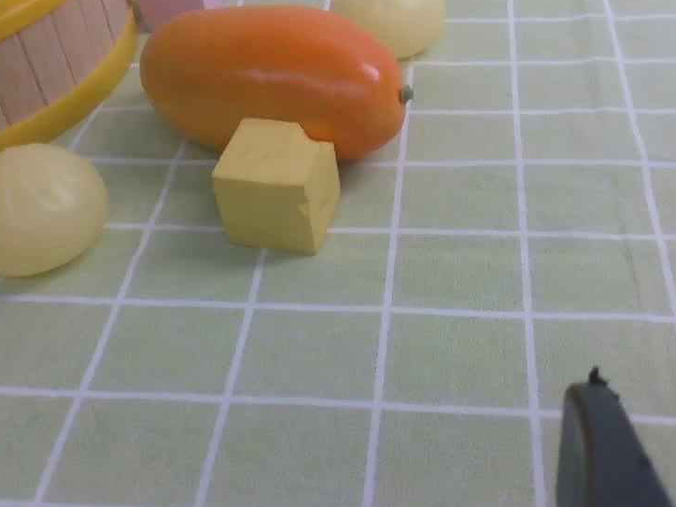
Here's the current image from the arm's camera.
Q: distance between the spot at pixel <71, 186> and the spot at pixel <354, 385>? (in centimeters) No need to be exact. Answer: 12 centimeters
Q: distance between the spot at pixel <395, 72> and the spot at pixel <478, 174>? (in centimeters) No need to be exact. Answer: 5 centimeters
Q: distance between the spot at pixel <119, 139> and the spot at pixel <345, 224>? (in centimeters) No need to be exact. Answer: 12 centimeters
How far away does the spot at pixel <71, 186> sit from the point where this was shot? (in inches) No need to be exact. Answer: 12 inches
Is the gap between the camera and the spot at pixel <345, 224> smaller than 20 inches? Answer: Yes
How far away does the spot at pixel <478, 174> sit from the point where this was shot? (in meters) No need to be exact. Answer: 0.34 meters
